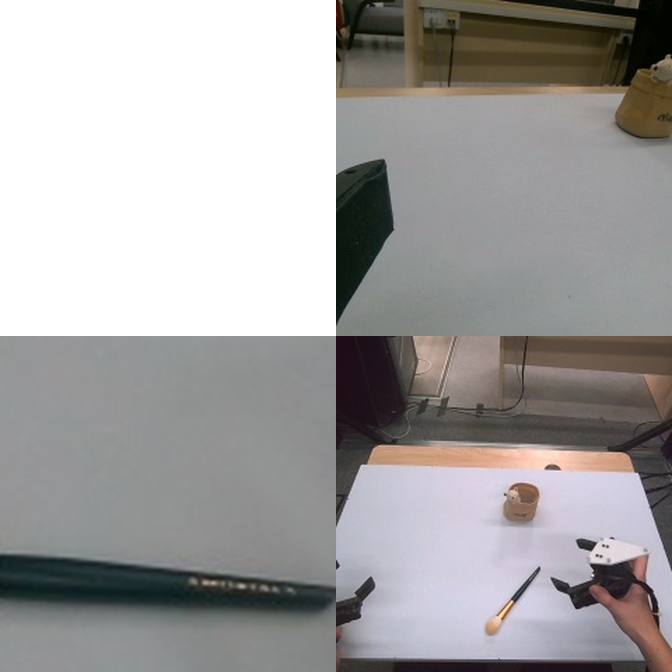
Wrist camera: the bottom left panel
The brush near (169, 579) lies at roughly 216 mm from the camera.
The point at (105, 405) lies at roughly 263 mm from the camera.
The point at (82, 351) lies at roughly 279 mm from the camera.
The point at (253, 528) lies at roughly 230 mm from the camera.
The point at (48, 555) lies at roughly 230 mm from the camera.
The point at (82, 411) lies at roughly 263 mm from the camera.
